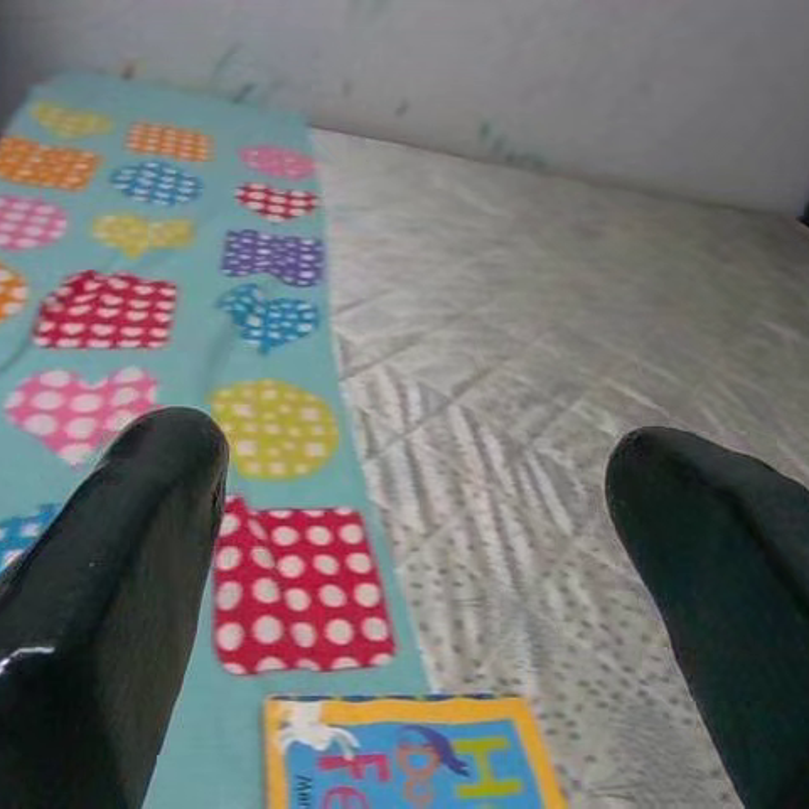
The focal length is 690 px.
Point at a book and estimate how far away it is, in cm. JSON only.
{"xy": [415, 754], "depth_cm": 43.2}
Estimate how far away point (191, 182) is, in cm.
100.7
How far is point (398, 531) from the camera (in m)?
0.587
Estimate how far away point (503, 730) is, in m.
0.462
